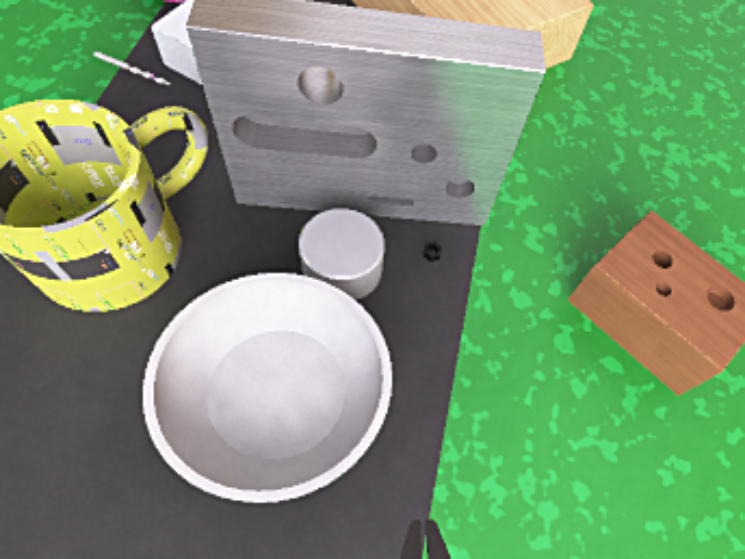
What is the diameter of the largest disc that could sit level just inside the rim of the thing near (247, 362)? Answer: 9.7 centimeters
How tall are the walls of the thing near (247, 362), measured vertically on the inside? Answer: 2.1 centimeters
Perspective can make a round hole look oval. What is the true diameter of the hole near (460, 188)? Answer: 1.6 centimeters
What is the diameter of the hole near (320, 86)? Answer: 2.0 centimeters
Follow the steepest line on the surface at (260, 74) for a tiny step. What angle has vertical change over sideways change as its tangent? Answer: 90 deg
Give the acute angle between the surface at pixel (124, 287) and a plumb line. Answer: 1 deg
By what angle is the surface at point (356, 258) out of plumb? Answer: 90 deg
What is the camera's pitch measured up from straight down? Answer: 31 deg
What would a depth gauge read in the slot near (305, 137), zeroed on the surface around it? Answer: 1.6 centimeters
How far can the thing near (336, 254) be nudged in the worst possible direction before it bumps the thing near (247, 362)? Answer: 0.5 centimeters
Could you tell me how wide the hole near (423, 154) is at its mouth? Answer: 1.3 centimeters
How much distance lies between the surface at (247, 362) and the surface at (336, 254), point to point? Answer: 6.8 centimeters
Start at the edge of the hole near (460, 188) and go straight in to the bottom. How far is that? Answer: 1.0 centimeters
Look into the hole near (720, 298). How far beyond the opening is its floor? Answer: 0.7 centimeters
